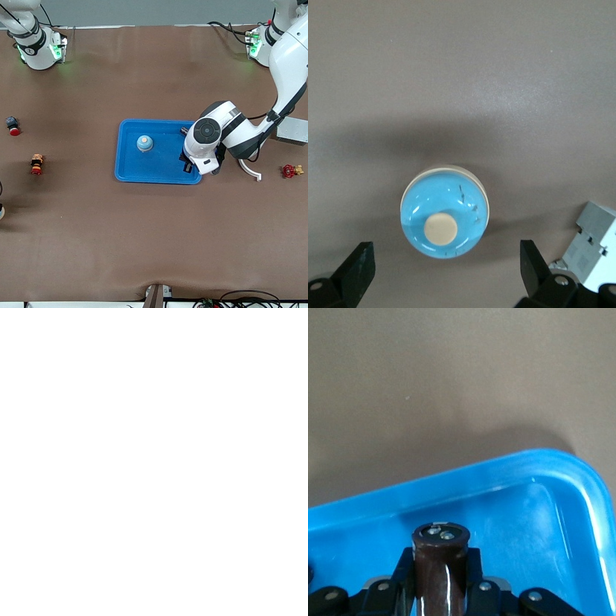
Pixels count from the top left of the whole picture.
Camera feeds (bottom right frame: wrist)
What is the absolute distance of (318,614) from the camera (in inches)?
3.89

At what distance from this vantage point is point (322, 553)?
199 mm

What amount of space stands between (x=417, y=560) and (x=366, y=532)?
0.069 m

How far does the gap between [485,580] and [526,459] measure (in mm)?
58

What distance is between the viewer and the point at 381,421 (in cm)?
17.9

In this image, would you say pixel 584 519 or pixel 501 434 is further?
pixel 501 434

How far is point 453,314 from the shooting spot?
0.163 metres

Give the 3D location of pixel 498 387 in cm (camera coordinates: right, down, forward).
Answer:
(2.1, -4.3, 16.8)

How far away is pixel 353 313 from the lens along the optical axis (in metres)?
0.169

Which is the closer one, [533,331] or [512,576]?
[533,331]

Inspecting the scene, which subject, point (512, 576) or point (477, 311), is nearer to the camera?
point (477, 311)

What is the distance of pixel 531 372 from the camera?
16.5cm

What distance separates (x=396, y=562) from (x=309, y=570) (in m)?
0.064

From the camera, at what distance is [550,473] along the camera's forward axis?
0.141 metres

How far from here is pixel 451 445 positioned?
0.582 ft

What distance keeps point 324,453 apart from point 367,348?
72 mm

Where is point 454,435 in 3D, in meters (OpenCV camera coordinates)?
(-0.005, -0.016, 0.176)

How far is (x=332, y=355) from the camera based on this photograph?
6.89 inches

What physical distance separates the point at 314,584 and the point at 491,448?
0.161m

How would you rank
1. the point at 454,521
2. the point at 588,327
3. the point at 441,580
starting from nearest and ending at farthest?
1. the point at 441,580
2. the point at 588,327
3. the point at 454,521

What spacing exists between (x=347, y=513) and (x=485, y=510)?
8.1cm

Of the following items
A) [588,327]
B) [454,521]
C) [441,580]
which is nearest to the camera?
[441,580]

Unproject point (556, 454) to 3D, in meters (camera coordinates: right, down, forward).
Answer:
(0.044, -0.004, 0.135)
